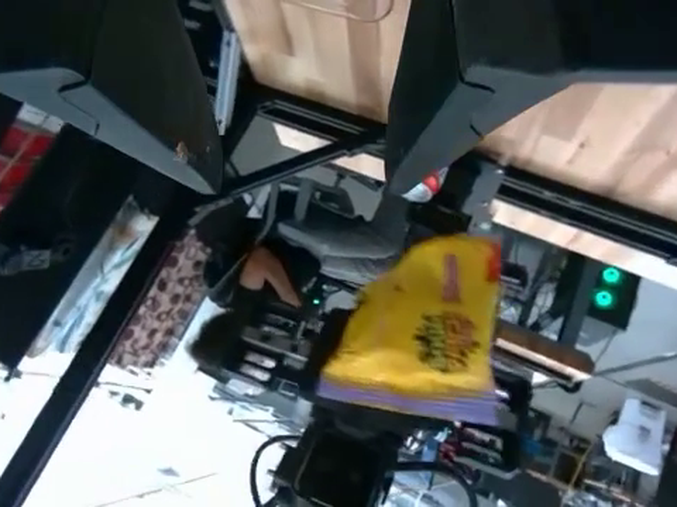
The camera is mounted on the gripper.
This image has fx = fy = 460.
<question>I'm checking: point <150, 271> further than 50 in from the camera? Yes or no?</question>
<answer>No.</answer>
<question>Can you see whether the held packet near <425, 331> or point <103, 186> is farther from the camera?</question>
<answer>Point <103, 186>.</answer>
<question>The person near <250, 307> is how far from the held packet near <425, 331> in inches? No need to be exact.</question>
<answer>6 in.</answer>
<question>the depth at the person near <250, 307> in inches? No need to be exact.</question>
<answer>12 in.</answer>
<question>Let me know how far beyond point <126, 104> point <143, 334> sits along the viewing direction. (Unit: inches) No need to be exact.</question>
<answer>132 in.</answer>
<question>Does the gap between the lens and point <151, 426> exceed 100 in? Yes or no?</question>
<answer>Yes.</answer>
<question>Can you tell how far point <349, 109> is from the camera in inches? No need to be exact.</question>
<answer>28 in.</answer>
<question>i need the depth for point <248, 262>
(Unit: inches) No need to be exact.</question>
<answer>81 in.</answer>
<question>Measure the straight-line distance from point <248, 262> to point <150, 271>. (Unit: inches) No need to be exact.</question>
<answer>55 in.</answer>
